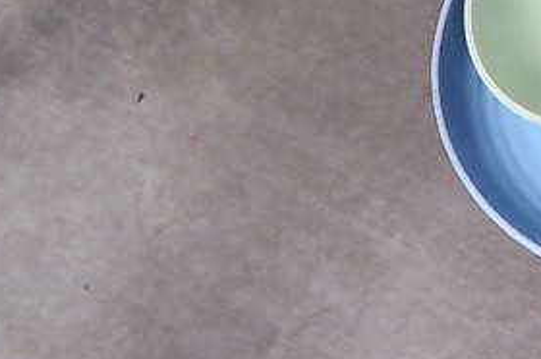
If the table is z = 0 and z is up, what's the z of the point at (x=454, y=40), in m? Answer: It's 0.024 m up.
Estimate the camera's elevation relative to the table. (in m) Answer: The camera is at 0.326 m.
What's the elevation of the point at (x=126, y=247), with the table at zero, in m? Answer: It's 0.000 m up.
